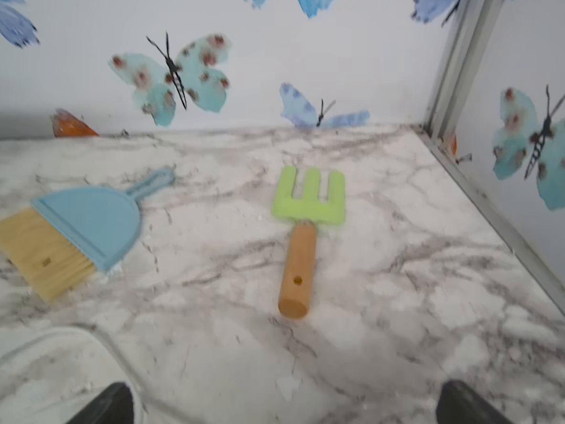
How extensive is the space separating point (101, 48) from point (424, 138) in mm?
433

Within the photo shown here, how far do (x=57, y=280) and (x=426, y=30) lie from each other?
49.3 cm

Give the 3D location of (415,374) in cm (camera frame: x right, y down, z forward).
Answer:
(8.8, 10.0, 21.1)

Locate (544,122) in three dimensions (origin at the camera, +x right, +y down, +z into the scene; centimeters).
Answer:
(28.5, -9.1, 35.6)

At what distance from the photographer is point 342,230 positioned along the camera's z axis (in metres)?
0.306

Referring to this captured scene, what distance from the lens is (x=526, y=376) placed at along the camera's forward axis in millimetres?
213

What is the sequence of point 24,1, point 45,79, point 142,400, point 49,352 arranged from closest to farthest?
point 142,400
point 49,352
point 24,1
point 45,79

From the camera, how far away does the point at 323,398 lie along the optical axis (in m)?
0.197

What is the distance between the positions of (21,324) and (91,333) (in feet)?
0.198

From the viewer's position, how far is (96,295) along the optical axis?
0.245 metres

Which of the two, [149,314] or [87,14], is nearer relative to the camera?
[149,314]

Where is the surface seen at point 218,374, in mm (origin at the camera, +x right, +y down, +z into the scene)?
(-42, 98, 206)

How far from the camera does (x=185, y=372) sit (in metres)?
0.205

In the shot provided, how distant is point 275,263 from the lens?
275 millimetres

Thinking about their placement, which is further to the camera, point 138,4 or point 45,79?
point 45,79

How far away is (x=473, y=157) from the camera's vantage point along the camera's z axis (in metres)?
0.451

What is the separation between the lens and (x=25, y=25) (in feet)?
1.234

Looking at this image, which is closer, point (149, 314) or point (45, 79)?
point (149, 314)

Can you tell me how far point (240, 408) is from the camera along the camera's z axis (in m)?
0.191

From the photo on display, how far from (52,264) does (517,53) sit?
1.722ft

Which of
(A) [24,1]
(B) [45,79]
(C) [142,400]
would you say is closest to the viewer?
(C) [142,400]

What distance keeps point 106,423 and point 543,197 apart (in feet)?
1.428

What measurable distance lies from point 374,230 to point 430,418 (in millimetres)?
153
